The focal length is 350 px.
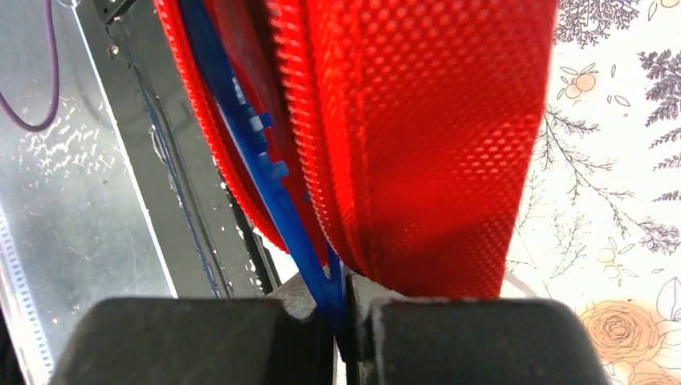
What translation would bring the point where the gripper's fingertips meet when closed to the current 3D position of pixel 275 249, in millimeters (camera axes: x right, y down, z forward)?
(-63, 31, 173)

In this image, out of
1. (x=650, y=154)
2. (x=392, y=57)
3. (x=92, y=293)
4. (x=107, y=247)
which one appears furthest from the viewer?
(x=92, y=293)

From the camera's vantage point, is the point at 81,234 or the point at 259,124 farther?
the point at 81,234

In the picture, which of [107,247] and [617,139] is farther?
[107,247]

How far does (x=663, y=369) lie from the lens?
0.671 feet

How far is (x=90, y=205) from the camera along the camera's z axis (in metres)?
0.439

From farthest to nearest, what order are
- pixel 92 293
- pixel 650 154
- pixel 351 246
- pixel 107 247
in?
pixel 92 293 > pixel 107 247 > pixel 650 154 > pixel 351 246

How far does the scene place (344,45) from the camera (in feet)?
0.205

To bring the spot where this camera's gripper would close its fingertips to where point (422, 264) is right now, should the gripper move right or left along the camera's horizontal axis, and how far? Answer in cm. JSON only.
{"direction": "right", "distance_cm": 2.3}

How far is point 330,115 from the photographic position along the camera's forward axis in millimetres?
71

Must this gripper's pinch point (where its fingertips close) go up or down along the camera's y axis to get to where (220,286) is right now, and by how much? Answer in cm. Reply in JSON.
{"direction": "down", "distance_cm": 7.4}

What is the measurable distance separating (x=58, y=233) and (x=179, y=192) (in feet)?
0.871

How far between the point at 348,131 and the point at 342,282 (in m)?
0.040

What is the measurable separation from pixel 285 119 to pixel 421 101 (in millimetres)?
30

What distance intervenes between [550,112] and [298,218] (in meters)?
0.199

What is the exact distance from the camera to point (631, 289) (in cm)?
20.6

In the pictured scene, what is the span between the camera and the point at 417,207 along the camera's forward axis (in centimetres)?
8.6

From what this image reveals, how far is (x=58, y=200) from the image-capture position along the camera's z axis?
1.552 feet

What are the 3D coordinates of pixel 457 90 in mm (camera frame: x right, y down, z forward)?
(23, -22, 70)

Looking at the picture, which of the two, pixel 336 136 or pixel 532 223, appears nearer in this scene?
pixel 336 136

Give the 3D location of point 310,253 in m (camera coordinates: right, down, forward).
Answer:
(-0.008, 0.014, 0.086)

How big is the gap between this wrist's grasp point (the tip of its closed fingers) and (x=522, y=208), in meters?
0.142

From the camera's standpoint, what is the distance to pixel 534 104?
74mm

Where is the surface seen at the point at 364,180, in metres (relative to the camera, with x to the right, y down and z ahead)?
(0.005, -0.004, 0.080)

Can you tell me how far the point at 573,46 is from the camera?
0.205 metres

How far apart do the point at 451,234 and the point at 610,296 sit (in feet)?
0.619

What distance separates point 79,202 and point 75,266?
0.312ft
